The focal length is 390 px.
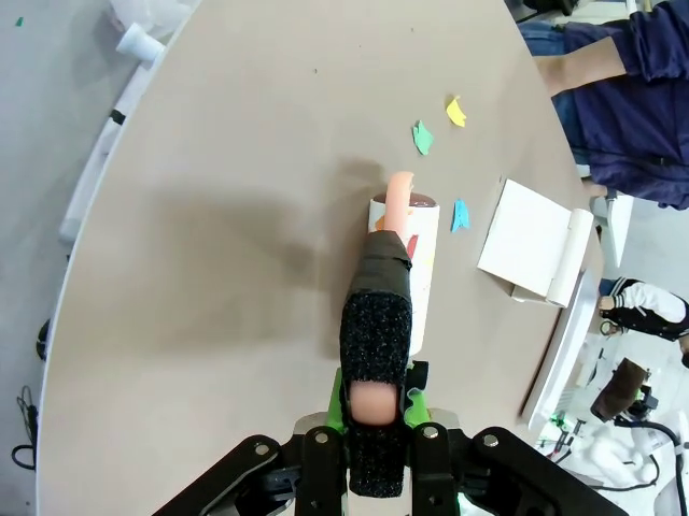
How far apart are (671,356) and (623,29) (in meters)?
3.549

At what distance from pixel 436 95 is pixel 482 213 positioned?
0.447 feet

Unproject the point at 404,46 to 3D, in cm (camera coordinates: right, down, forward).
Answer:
(4.1, -15.2, 24.2)

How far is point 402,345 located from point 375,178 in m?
0.175

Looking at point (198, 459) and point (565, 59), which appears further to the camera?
point (565, 59)

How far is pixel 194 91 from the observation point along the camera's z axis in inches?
6.38

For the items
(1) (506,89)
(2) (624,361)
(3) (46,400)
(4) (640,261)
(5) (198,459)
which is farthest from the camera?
(4) (640,261)

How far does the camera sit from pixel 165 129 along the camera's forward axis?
0.158m

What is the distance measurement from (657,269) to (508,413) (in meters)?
3.563

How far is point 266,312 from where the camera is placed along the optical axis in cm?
22.3

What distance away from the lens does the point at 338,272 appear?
0.254 meters

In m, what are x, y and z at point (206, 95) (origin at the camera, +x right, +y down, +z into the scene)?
(-0.066, -0.081, 0.166)

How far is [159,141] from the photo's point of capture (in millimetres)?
158

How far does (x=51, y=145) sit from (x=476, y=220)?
0.904 metres

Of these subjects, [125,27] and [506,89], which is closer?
[506,89]

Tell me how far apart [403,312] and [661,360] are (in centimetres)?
394.7

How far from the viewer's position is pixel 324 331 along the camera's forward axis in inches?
10.19

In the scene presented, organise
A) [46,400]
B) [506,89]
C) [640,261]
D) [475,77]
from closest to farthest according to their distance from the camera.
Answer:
[46,400] → [475,77] → [506,89] → [640,261]

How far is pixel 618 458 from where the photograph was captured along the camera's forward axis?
4.982 ft

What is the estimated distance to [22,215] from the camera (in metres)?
0.678

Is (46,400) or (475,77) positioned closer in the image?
(46,400)

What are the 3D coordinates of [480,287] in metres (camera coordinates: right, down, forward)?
(0.145, 0.025, 0.401)

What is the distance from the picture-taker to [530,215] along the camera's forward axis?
14.99 inches
